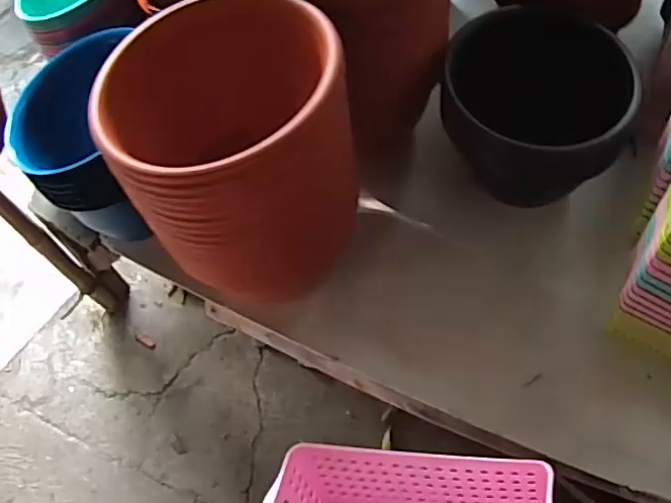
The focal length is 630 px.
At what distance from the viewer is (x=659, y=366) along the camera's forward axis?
901 millimetres

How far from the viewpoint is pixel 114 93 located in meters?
0.848

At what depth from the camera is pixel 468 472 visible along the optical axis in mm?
582

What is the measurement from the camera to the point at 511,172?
89.5cm

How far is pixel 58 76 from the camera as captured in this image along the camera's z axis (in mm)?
985

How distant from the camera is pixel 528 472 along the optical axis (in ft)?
1.837

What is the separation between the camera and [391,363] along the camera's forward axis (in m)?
0.992

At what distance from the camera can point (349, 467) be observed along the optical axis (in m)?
0.633

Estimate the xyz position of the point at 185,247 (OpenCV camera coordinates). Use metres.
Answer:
(-0.211, -0.008, 0.856)

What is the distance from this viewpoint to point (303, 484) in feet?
2.110
